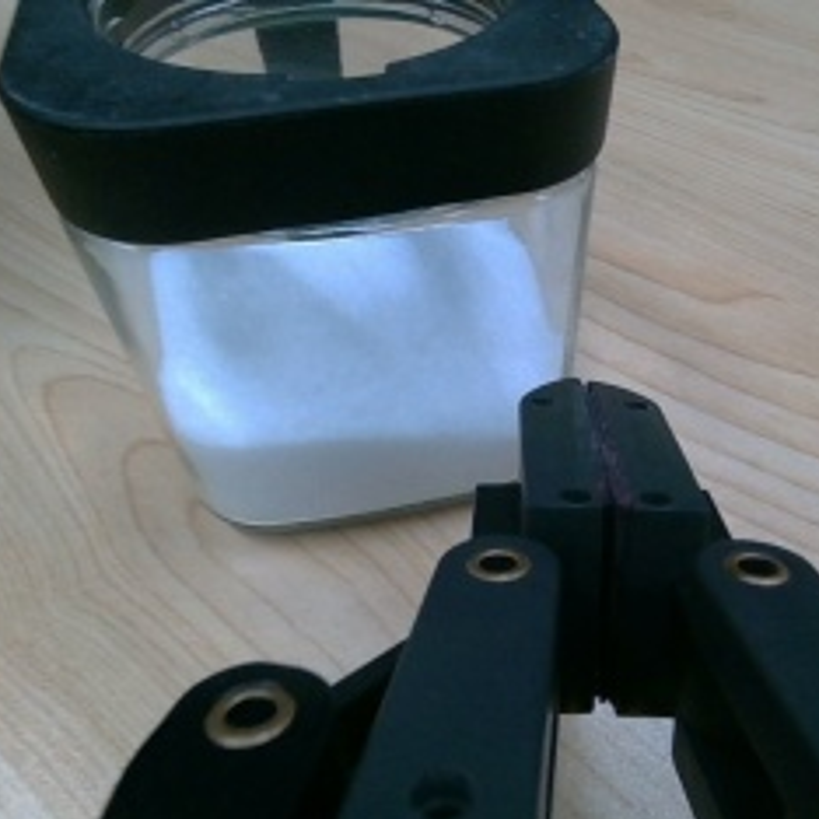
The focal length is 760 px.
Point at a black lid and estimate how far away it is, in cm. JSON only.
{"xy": [183, 155], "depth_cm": 8.0}
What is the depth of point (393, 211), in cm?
9.1
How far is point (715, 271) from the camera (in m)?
0.20
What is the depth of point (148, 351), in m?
0.11
